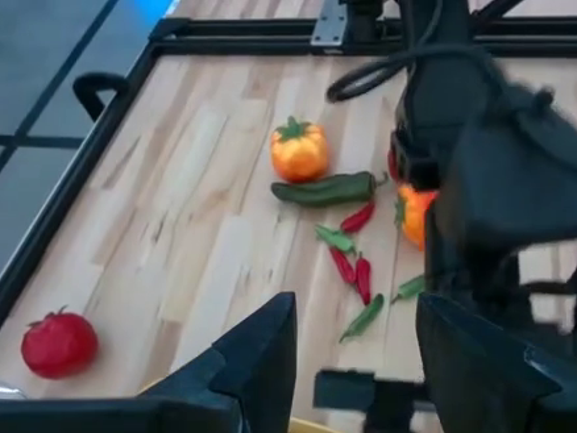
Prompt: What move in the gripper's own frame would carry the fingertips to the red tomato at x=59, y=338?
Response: Roughly 26.9 centimetres left, 18.2 centimetres down and 26.6 centimetres forward.

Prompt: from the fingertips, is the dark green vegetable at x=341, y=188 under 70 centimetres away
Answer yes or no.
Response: yes

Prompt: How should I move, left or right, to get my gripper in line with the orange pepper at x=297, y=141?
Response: Left, judging by the image.

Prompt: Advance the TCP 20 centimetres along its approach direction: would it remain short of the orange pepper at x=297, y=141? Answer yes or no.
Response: yes

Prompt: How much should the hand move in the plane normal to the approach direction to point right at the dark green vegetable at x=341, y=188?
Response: Aligning the claw with the dark green vegetable at x=341, y=188 in gripper coordinates takes 1.7 centimetres right and 6.2 centimetres down.

